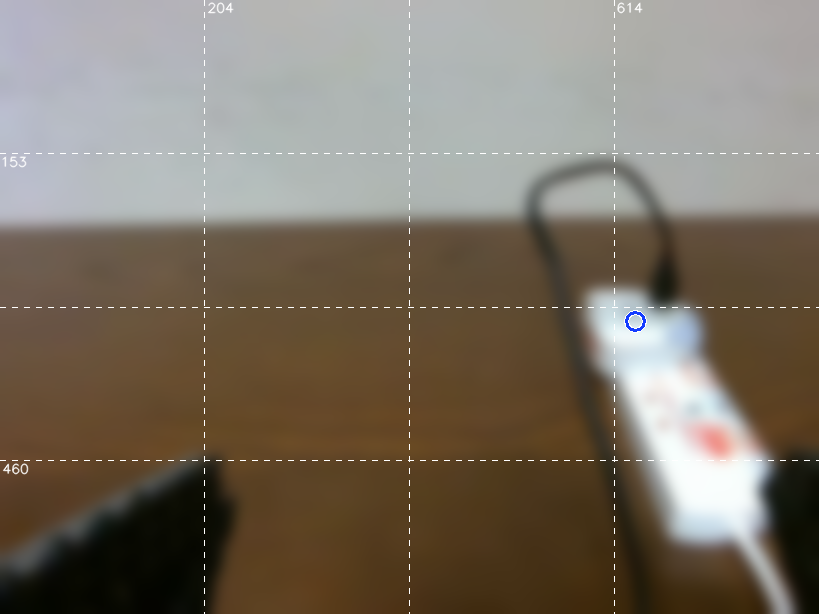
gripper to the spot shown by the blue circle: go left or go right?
right
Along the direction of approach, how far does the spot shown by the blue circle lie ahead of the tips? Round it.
around 0.26m
